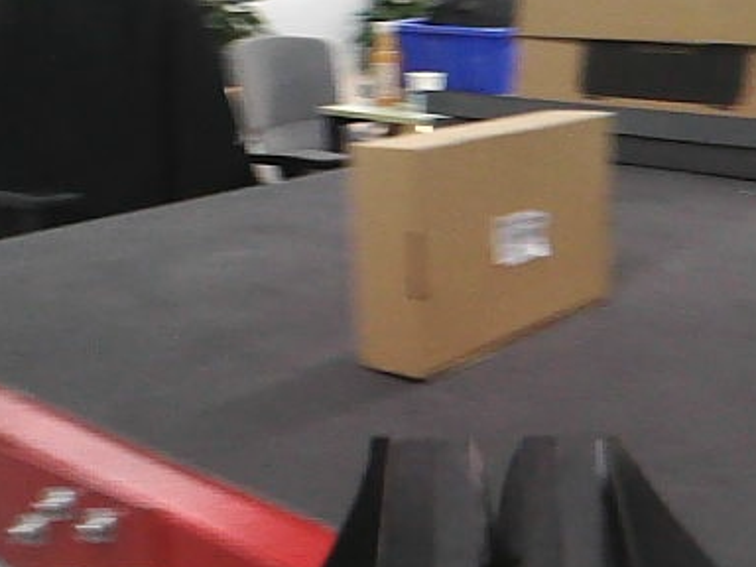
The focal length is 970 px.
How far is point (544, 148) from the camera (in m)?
0.655
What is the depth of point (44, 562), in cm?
52.8
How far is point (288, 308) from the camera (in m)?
0.725
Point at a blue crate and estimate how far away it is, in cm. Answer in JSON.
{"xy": [424, 40], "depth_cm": 208.6}
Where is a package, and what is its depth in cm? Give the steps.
Pixel: (481, 221)
Endpoints: (479, 122), (487, 349)
Size in the image = √((487 - 479)² + (349 - 122)²) = 227 px
Actual size ≈ 15.1 cm
Distance from the camera = focal length × actual size / size in the image = 970 × 15.1 / 227 = 64.5 cm
